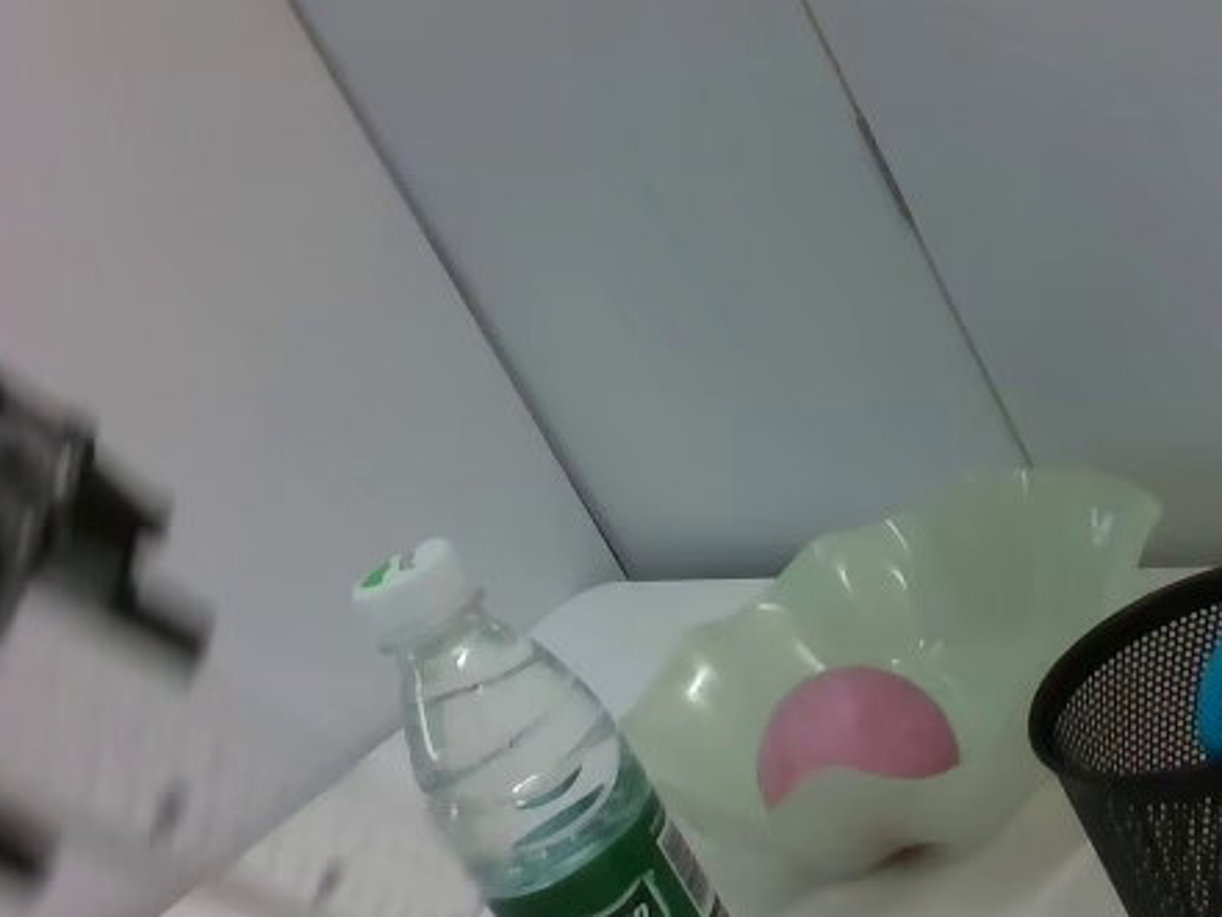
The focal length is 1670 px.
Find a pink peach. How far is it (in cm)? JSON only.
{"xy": [838, 743], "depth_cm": 53.9}
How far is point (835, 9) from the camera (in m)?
0.628
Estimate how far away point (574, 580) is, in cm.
101.2
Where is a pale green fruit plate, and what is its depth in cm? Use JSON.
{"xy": [993, 580], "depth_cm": 65.9}
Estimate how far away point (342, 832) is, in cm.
84.5
